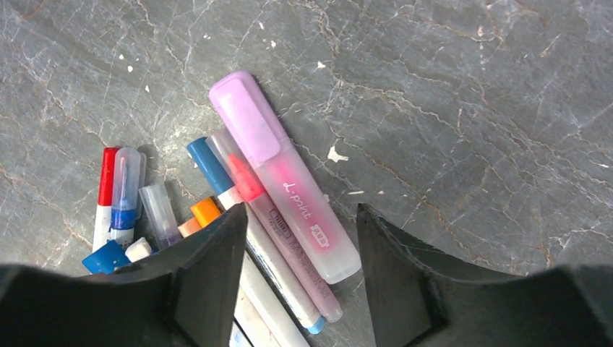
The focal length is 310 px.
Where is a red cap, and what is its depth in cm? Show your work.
Location: (105, 191)
Edge pixels: (103, 205), (111, 147)
Size in the image = sqrt((111 - 103)^2 + (205 - 147)^2) = 59 px
True size ≈ 3.1 cm
Distance from the camera = focal length * true size / size in the image = 310 * 3.1 / 59 = 16.3 cm
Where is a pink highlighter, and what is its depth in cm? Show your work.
Location: (237, 97)
Edge pixels: (225, 78), (346, 277)
Size in the image = sqrt((346 - 225)^2 + (277 - 78)^2) = 233 px
True size ≈ 11.8 cm
Distance from the camera = focal length * true size / size in the image = 310 * 11.8 / 233 = 15.7 cm
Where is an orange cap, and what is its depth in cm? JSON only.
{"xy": [205, 210], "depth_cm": 16.6}
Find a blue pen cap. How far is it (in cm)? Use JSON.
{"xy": [316, 329], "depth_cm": 17.4}
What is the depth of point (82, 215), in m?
0.18
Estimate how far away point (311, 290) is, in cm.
17.6
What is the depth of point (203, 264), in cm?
8.5
